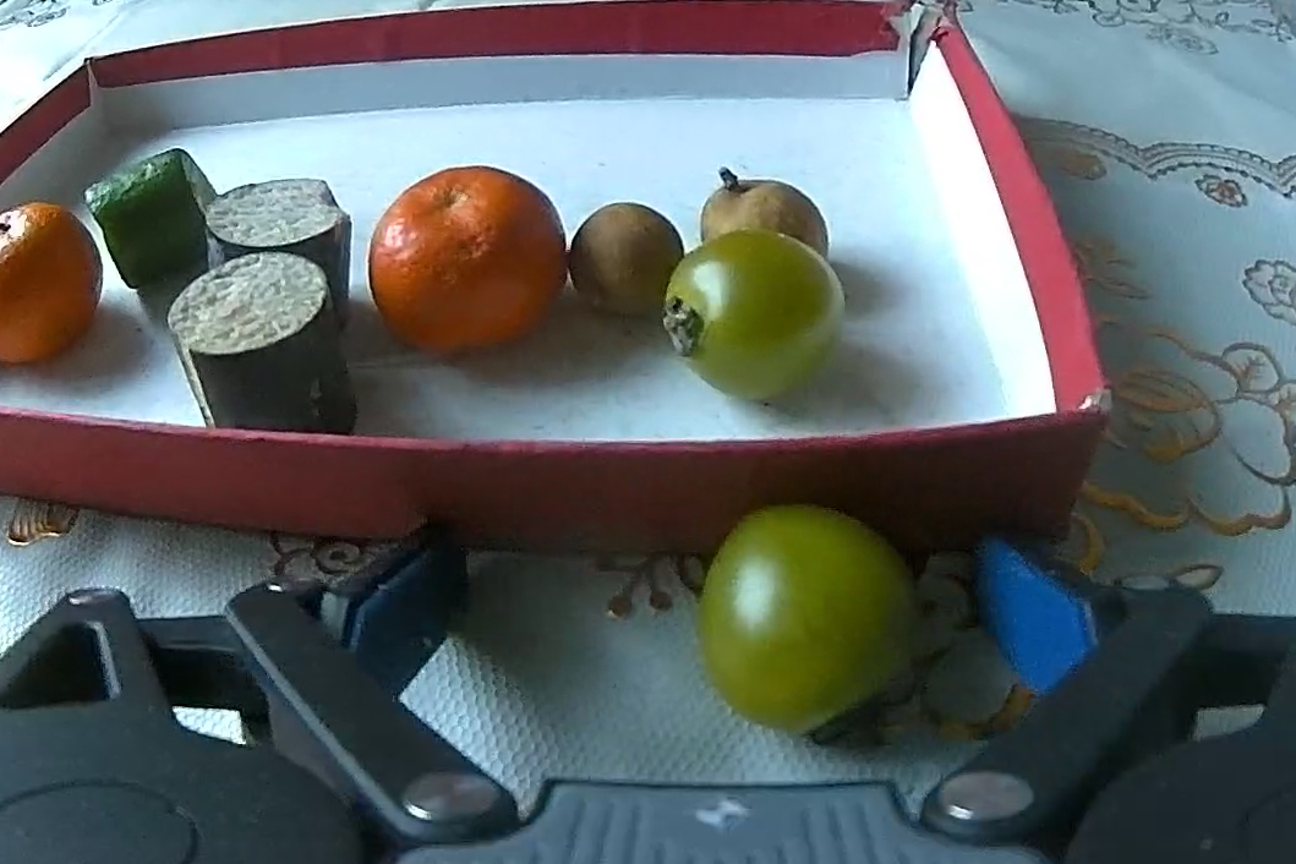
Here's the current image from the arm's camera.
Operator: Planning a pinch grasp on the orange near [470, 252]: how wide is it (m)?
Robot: about 0.044 meters
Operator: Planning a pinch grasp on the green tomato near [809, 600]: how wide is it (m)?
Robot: about 0.032 meters
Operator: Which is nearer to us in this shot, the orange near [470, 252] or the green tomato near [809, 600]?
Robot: the green tomato
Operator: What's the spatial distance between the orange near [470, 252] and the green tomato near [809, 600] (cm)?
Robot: about 10.3 centimeters
